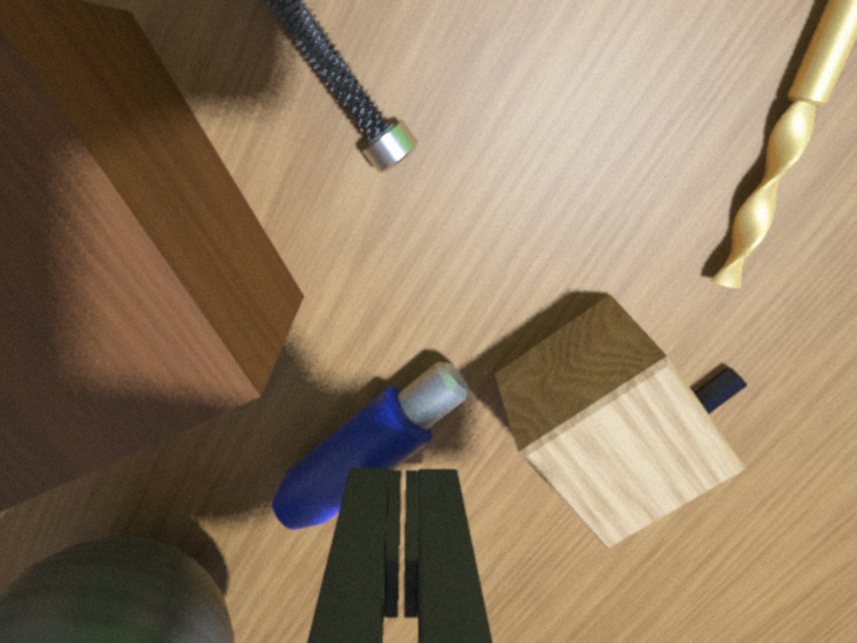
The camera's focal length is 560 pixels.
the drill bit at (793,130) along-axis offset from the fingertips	1.1 cm.
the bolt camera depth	9.6 cm.
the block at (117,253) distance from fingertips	7.3 cm.
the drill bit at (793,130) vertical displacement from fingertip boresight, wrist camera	Up: 7.2 cm.
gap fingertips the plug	1.3 cm.
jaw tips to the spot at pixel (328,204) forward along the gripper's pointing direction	1.6 cm.
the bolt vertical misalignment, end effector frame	Up: 8.3 cm.
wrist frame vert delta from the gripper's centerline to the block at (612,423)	Up: 2.4 cm.
